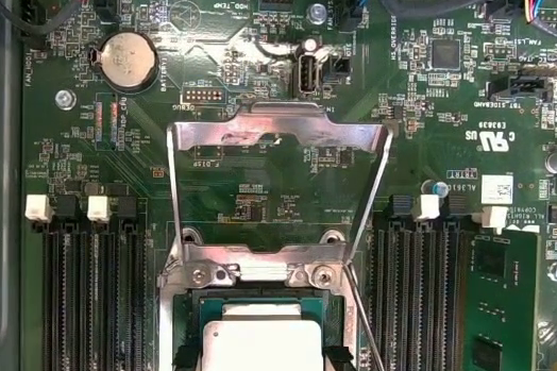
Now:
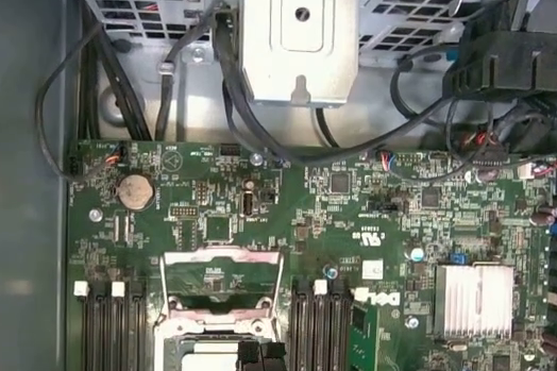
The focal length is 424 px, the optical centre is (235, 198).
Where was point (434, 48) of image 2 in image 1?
out of view
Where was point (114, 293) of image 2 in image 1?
[91, 215]
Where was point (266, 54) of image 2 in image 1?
out of view
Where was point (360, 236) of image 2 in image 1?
[478, 137]
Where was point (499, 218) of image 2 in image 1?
out of view
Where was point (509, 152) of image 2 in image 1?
out of view
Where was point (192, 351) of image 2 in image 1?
[220, 315]
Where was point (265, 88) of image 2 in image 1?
out of view
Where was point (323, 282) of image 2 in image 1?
[433, 197]
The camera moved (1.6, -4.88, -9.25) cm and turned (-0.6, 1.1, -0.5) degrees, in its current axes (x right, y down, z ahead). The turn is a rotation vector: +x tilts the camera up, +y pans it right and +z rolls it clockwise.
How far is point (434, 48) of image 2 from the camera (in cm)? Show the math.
Same point in image 1: out of view, so can't triangulate
Estimated depth ≈ 24.6 cm
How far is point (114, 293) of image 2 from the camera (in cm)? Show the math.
Same point in image 1: (91, 215)
Lens distortion: small
Without the rotation = (91, 215) rotated by (0.6, -1.1, 0.5) degrees = (82, 209)
Shift in y = 209 - 293 = -84 px
Pixels from centre = 209 - 198 = 11 px
Depth = (focal length × move down - pixels from centre × move ahead) / shift = (424 × (-4.88) - 11 × (-9.25)) / (-84) = (-2069.12 - (-101.75)) / (-84) = -1967.37 / (-84) = 23.4 cm
